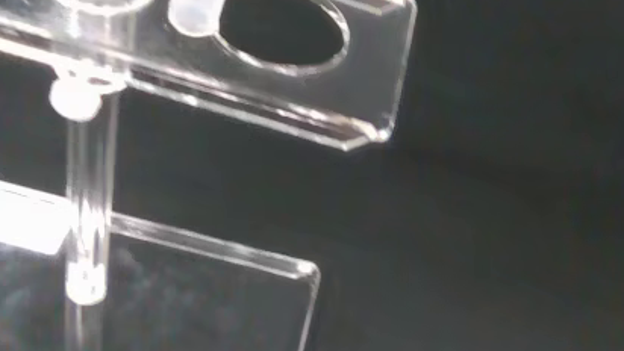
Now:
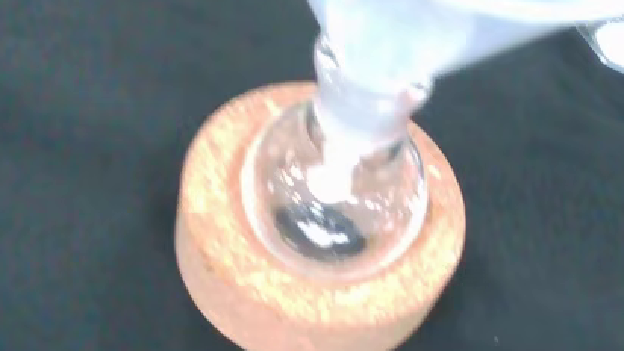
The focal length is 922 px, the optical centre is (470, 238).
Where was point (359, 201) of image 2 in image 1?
out of view
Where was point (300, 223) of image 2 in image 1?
out of view
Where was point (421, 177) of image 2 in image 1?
out of view
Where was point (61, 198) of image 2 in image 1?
out of view
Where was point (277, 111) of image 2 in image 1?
out of view
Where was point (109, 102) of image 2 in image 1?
out of view
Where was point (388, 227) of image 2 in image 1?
out of view
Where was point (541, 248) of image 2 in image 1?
out of view
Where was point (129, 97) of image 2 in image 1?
out of view
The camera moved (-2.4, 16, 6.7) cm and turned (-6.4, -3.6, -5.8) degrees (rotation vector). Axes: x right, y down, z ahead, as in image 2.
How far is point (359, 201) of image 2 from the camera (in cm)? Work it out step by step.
Match in image 1: out of view, so can't triangulate
Depth ≈ 24.0 cm
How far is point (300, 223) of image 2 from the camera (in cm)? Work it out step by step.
Match in image 1: out of view, so can't triangulate
Depth ≈ 24.0 cm
